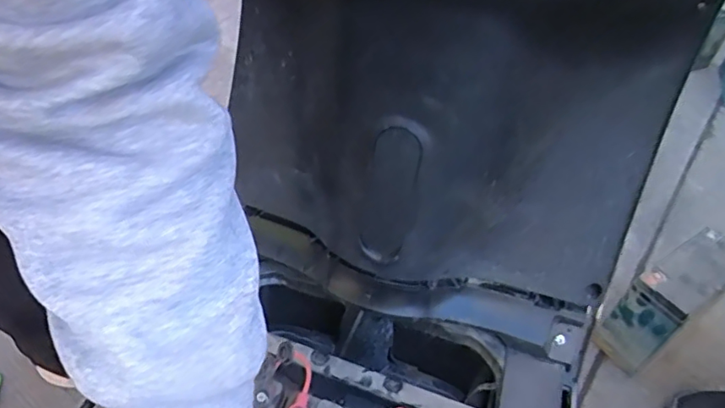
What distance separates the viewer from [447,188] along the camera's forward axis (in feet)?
1.37

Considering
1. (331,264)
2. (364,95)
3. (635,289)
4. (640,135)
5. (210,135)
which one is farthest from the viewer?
(635,289)

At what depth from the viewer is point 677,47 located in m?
0.43

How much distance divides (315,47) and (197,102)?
231 millimetres

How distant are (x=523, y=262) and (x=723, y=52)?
3.855ft

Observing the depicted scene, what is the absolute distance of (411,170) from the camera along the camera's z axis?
0.41 meters

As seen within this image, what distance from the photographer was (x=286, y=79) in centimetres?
49.0

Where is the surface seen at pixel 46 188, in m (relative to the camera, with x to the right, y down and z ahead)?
(-0.135, -0.007, 0.223)

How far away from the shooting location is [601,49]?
406 millimetres

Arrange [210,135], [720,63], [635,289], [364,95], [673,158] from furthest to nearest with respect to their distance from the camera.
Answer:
1. [720,63]
2. [673,158]
3. [635,289]
4. [364,95]
5. [210,135]

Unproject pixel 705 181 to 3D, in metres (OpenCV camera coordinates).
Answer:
(0.667, -0.044, 1.120)

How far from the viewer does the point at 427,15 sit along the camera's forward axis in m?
0.34

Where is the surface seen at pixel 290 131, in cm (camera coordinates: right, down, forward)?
(-6.8, -6.7, 50.1)

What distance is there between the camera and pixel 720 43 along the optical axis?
1.31 meters

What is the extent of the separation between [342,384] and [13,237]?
0.31 meters

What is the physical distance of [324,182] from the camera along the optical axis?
0.49 metres

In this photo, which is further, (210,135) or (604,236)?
(604,236)

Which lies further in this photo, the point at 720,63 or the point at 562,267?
the point at 720,63

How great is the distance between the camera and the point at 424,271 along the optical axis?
47.2cm

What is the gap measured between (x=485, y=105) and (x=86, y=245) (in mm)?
272

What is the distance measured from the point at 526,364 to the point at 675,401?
411 millimetres

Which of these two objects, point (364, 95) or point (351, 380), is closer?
point (364, 95)

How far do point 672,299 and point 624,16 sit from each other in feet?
1.59
